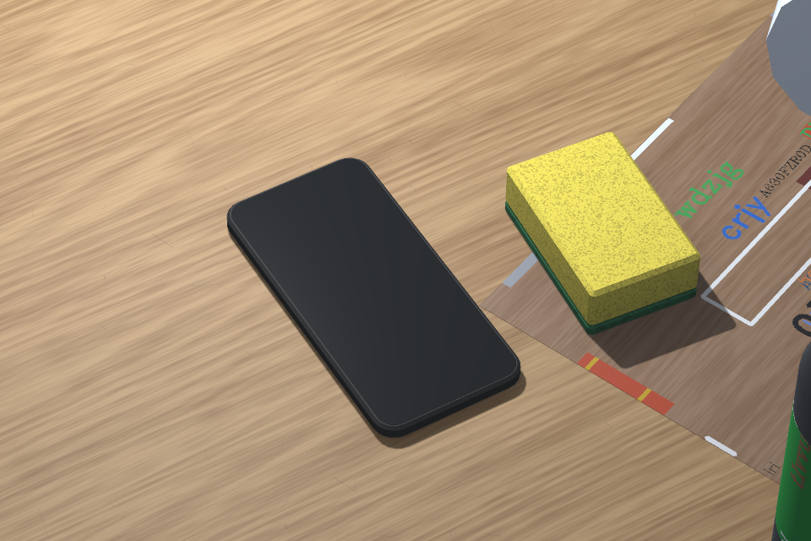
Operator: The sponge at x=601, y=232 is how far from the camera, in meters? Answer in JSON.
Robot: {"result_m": 1.52}
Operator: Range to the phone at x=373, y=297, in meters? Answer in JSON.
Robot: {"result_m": 1.53}
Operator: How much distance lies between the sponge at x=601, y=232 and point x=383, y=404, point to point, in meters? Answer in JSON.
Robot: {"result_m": 0.13}
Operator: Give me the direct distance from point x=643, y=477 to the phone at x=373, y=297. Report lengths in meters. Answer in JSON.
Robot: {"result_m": 0.15}
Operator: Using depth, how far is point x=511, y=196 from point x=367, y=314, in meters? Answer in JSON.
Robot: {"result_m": 0.09}
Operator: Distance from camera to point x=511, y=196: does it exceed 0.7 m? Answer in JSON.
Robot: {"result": true}
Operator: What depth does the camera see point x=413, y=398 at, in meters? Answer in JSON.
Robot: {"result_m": 1.49}
